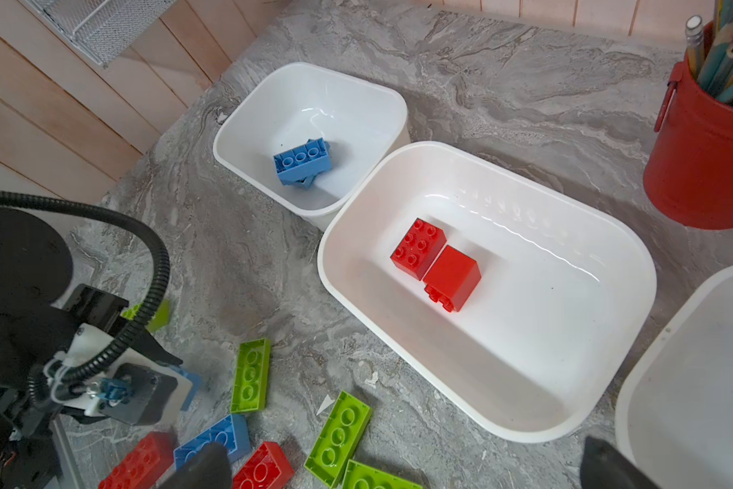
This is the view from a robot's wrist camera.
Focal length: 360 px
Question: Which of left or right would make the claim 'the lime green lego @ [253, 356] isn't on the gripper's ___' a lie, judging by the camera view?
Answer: left

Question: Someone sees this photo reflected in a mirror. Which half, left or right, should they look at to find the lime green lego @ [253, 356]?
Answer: right

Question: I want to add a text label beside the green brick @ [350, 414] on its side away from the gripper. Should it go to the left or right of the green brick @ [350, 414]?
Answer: left

